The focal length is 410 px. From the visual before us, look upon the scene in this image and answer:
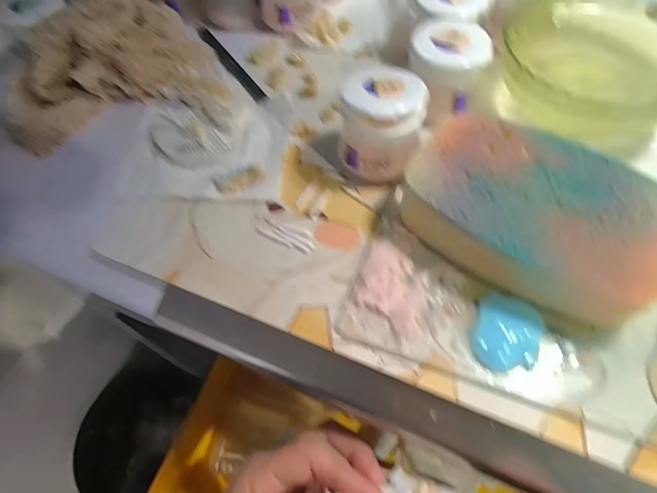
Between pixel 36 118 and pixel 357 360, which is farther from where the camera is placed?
pixel 36 118

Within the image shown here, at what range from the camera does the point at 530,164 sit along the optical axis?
0.222 metres

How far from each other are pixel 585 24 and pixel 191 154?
29.4 centimetres

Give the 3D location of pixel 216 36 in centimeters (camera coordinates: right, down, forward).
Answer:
(-9.9, -18.7, 36.7)

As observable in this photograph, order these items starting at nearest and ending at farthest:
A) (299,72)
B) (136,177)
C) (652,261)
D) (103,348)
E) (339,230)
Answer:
(652,261) → (339,230) → (136,177) → (299,72) → (103,348)

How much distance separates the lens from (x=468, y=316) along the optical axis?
21.2 centimetres

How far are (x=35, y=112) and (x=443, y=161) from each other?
1.004 feet

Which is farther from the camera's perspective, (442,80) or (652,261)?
(442,80)

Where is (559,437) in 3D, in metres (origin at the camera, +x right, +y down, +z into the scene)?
(0.105, 0.087, 0.184)

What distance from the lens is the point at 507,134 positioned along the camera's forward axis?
0.234 m

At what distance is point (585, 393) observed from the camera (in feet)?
0.626

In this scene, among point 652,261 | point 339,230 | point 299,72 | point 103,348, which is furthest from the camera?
point 103,348

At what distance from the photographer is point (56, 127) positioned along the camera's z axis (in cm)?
31.8

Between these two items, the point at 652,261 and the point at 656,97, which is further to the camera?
the point at 656,97

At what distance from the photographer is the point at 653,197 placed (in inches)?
8.10

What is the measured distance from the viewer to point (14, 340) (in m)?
0.628

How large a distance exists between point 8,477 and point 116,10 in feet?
2.575

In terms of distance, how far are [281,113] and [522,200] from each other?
17.8cm

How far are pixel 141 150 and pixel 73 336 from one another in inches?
22.35

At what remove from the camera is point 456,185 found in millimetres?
215

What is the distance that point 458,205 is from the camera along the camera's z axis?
0.683 ft

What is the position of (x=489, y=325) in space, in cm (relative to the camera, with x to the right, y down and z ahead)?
(8.3, 4.1, 20.9)

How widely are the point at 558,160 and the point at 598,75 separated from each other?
0.354ft
